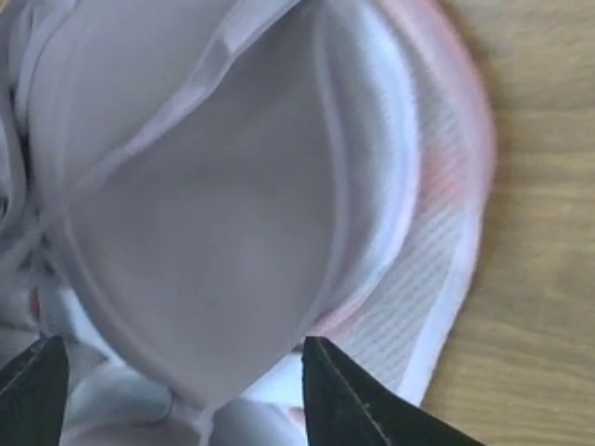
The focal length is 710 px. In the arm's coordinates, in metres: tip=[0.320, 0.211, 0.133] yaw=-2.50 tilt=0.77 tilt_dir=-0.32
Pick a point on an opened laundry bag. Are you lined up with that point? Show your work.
Opened laundry bag: at (443, 132)
Spot straight below the gripper: (319, 261)
Gap right in the picture: about 0.034 m
Gap up in the picture: about 0.040 m
Picture right, in the arm's axes = (cos(yaw), sin(yaw)) = (cos(-2.50), sin(-2.50)) = (-0.801, -0.598)
Picture up, in the arm's axes = (-sin(yaw), cos(yaw)) = (0.598, -0.801)
Move = gap right * picture right + gap up * picture up = 0.034 * (-0.801, -0.598) + 0.040 * (0.598, -0.801) = (-0.003, -0.052) m
New position = tip + move = (0.320, 0.211) + (-0.003, -0.052) = (0.317, 0.159) m
Length of the move = sqrt((-0.003)^2 + (-0.052)^2) = 0.052 m
Lined up (within 0.02 m)? 0.052 >= 0.02, so no
